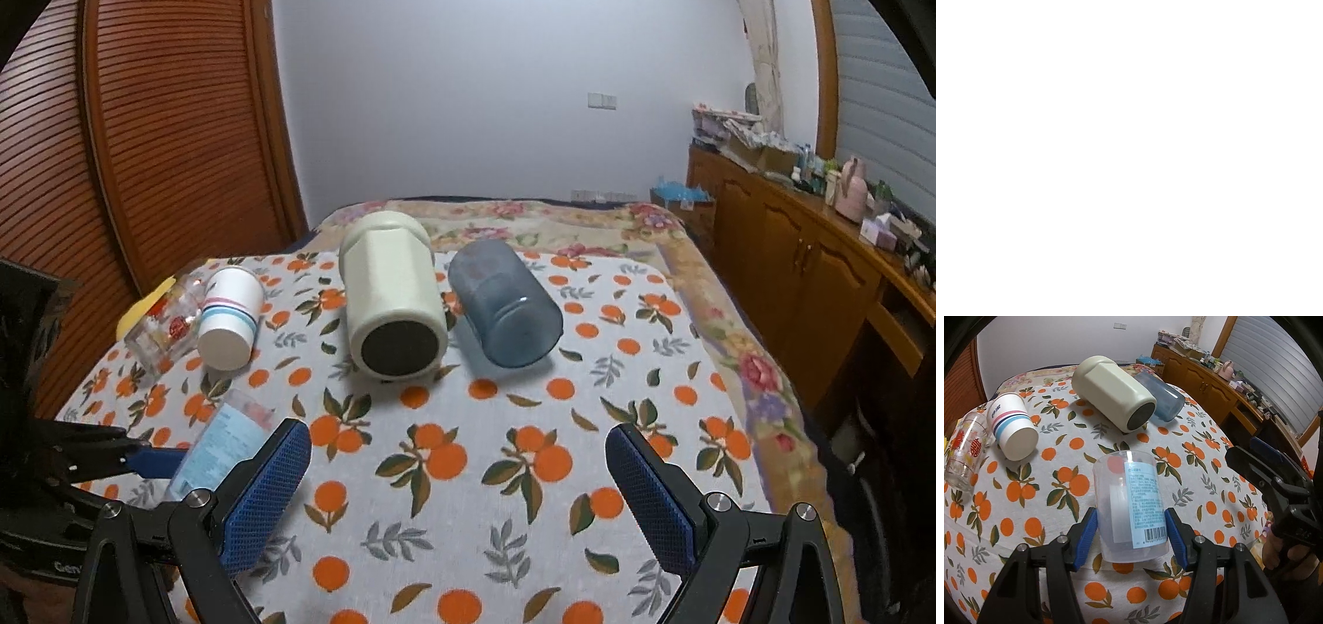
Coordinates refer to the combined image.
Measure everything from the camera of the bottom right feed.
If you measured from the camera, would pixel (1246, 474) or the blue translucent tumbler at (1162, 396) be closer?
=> Going with pixel (1246, 474).
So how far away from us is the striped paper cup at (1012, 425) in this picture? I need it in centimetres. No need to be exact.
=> About 12 cm from the camera.
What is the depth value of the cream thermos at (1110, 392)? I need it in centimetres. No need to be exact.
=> About 17 cm from the camera.
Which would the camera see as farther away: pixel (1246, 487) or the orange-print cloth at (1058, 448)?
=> Farther: pixel (1246, 487)
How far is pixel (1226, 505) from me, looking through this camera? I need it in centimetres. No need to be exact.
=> Its depth is about 19 cm.
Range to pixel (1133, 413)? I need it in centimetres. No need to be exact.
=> 17 cm.
